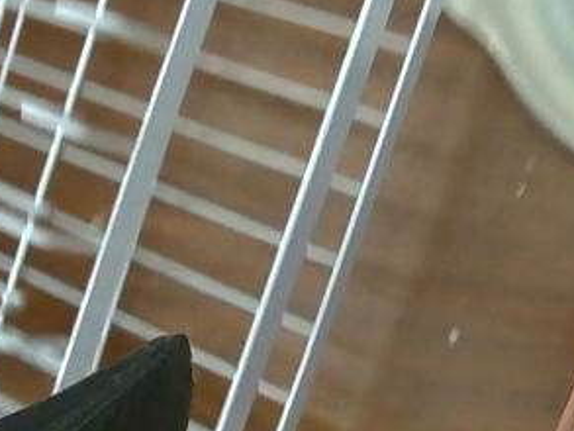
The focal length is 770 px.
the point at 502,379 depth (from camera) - 28.8 cm
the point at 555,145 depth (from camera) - 28.5 cm
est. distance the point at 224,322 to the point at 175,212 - 5.4 cm
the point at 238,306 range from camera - 33.3 cm
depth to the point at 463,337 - 29.5 cm
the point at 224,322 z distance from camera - 33.7 cm
